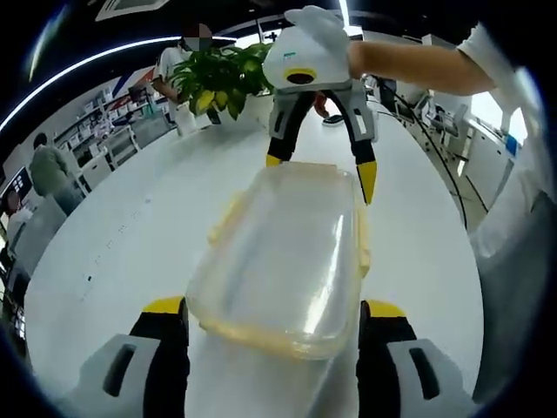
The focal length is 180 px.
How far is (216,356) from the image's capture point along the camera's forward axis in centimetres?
12.7

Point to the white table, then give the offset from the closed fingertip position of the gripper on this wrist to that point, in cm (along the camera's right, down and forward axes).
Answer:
[130,235], offset (-26.0, -1.5, 13.6)

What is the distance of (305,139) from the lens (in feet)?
1.44

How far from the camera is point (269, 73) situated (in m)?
0.12

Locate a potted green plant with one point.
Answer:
[222, 74]

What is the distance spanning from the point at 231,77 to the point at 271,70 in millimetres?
380

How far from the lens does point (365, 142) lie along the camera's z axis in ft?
0.51

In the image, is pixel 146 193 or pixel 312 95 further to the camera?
pixel 146 193

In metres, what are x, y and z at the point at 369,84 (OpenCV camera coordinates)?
(1.583, -2.204, 2.172)

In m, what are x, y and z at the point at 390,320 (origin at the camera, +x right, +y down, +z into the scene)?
(0.058, 0.052, 0.068)

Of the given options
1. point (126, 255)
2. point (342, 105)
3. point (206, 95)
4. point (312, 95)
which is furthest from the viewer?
point (206, 95)

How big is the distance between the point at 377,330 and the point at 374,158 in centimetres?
15.2

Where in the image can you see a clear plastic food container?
(283, 260)

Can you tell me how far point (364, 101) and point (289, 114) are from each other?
0.08 meters

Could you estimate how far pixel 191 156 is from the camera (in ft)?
1.54

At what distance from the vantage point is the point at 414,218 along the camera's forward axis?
21.2 cm

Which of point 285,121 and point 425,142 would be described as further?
point 425,142

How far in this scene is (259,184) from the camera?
0.17 metres

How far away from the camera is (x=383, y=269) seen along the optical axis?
0.17 metres

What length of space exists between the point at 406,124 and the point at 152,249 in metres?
3.18
